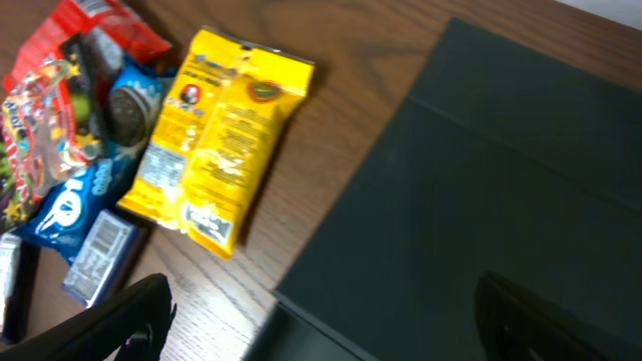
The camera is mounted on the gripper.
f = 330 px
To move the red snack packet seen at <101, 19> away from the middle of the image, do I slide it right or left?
left
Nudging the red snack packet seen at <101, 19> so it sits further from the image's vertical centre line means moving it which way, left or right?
left
